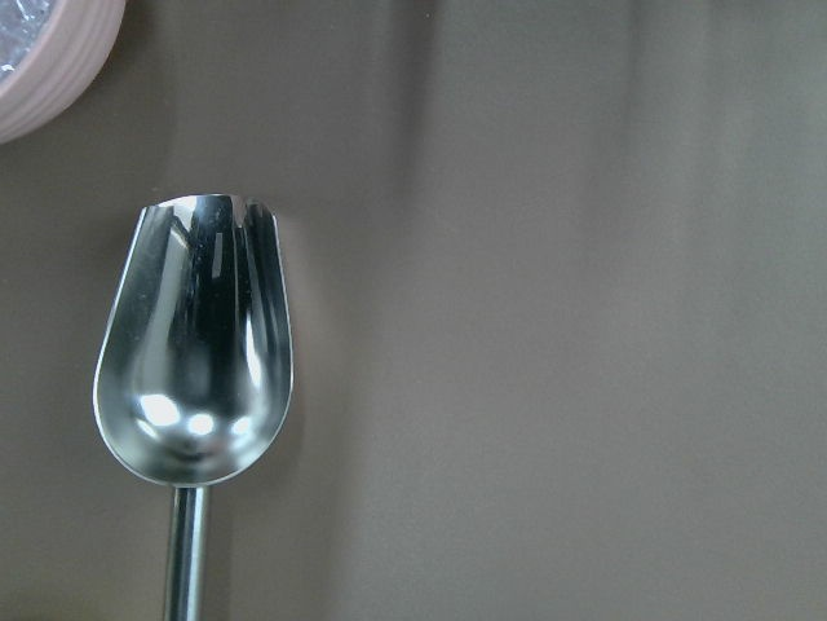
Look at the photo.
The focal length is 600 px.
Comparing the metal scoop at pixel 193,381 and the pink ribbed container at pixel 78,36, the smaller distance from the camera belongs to the pink ribbed container.
